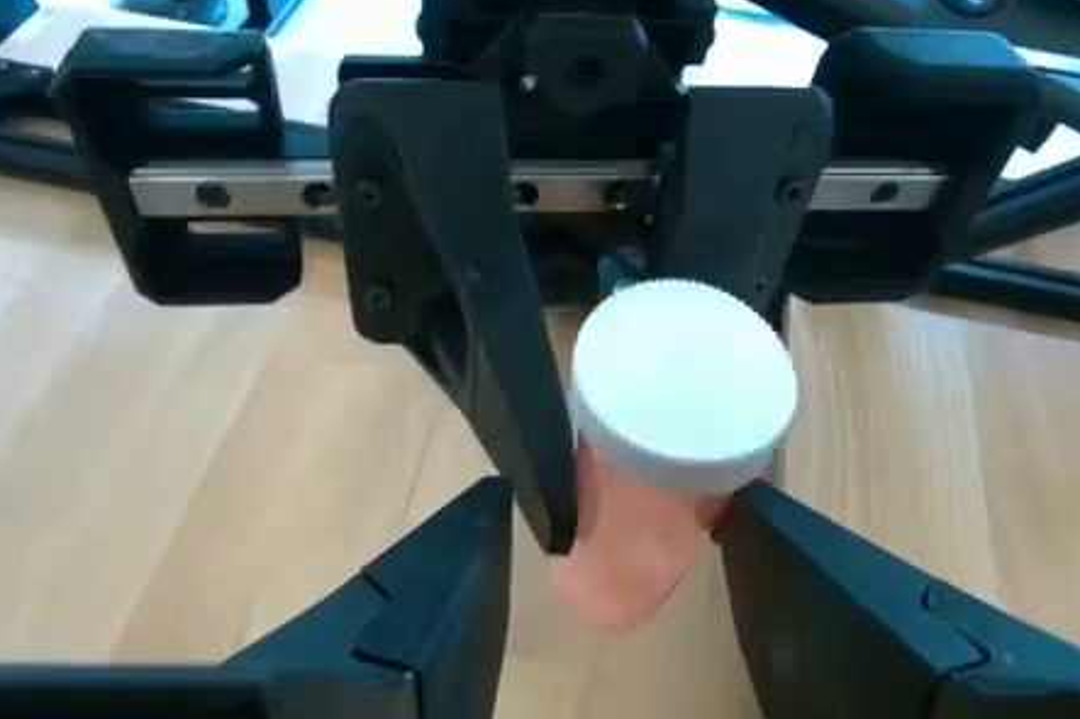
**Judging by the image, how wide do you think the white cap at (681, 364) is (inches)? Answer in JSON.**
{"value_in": 1.1}

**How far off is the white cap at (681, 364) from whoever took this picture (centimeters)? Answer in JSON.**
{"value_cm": 9.5}

